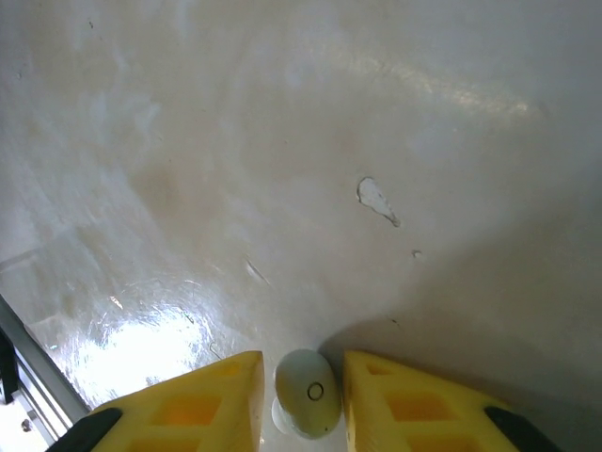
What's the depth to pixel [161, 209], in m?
0.125 m
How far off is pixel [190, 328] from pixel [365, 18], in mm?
111 mm
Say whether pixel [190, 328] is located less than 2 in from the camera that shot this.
nope
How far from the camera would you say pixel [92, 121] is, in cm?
13.7 cm
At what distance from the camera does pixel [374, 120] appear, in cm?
7.3 cm
